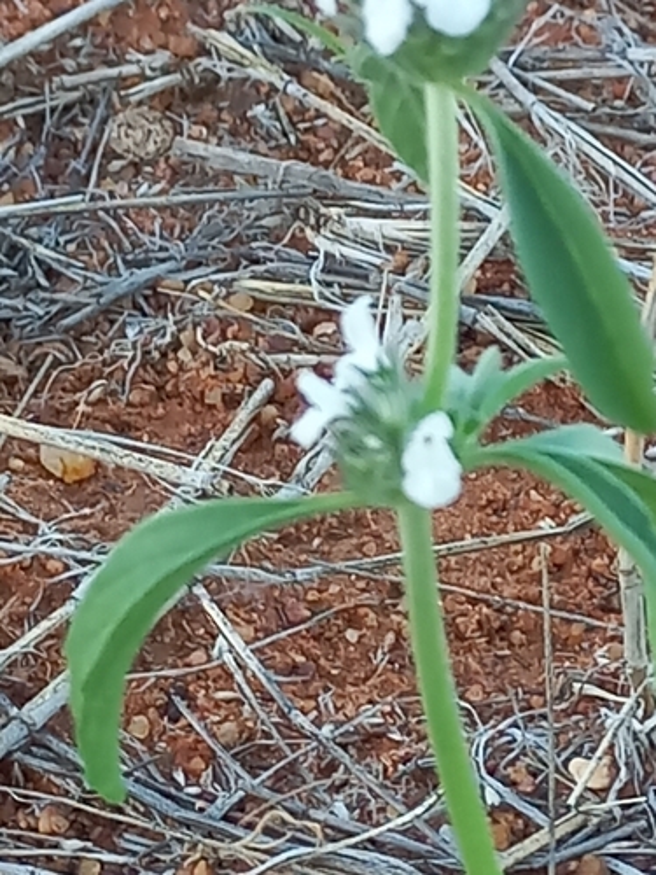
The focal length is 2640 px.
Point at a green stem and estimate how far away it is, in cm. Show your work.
Pixel: (441, 240)
Edges: (438, 408), (441, 86)
Size in the image = √((441 - 438)² + (408 - 86)²) = 322 px
Actual size ≈ 2.8 cm
Distance from the camera = focal length · actual size / size in the image = 2640 · 2.8 / 322 = 23.0 cm
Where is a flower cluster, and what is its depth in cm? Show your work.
Pixel: (378, 420)
Edges: (341, 315), (438, 506)
Size in the image = √((438 - 341)² + (506 - 315)²) = 214 px
Actual size ≈ 1.8 cm
Distance from the camera = focal length · actual size / size in the image = 2640 · 1.8 / 214 = 22.2 cm
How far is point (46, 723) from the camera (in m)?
0.33
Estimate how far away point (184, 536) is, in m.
0.23
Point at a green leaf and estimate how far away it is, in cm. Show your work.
Pixel: (142, 606)
Edges: (76, 735), (233, 501)
Size in the image = √((233 - 76)² + (735 - 501)²) = 282 px
Actual size ≈ 2.4 cm
Distance from the camera = focal length · actual size / size in the image = 2640 · 2.4 / 282 = 22.5 cm
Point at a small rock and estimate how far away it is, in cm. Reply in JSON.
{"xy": [67, 464], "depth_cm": 37.5}
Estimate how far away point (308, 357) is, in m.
0.39
